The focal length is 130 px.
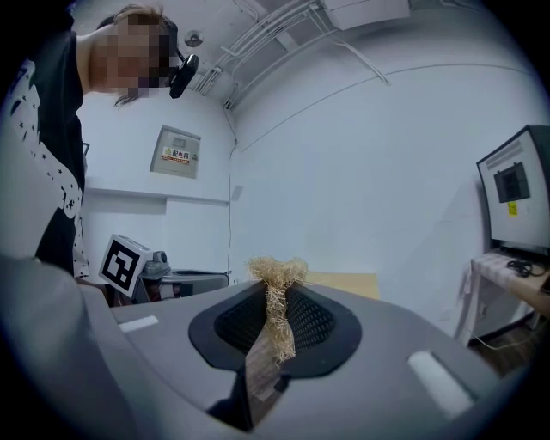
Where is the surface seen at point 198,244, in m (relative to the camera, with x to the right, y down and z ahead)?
(-0.772, 0.280, 1.167)

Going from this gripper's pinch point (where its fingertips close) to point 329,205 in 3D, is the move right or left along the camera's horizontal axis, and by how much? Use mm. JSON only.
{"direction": "right", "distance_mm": 377}

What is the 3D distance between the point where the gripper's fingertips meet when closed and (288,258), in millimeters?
992

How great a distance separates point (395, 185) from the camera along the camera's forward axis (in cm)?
58.9

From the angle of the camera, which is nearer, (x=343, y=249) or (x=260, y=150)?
(x=343, y=249)

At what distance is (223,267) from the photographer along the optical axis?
1.307 m

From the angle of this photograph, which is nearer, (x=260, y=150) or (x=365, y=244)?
(x=365, y=244)

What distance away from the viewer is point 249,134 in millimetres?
1462

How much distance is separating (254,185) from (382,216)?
1.157 meters

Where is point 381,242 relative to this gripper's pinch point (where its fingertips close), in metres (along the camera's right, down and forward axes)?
(0.634, 0.103, 0.529)

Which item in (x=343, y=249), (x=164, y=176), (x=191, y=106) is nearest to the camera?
(x=343, y=249)

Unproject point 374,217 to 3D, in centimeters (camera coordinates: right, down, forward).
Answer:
(59.0, 0.9, 67.2)

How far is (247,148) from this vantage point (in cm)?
147.9

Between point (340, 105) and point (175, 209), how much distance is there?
5.561 feet

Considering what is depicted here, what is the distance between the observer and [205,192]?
1263 mm

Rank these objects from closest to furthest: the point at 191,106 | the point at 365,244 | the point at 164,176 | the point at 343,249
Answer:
the point at 365,244 < the point at 343,249 < the point at 164,176 < the point at 191,106

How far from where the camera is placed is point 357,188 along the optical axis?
74.1 cm

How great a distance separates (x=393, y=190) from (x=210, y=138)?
1.868 meters

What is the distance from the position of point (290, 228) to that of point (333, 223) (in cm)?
35.0

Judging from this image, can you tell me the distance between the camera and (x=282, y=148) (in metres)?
1.135

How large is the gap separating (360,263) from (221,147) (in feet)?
6.113

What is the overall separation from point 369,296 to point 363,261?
303 mm

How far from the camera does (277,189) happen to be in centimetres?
115.4

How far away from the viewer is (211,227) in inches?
51.11

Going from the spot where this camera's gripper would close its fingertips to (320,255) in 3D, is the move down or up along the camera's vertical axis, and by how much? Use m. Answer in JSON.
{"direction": "down", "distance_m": 0.228}

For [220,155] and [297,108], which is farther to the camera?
[220,155]

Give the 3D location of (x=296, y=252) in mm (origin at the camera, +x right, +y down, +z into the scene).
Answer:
(161, 286, 1006)
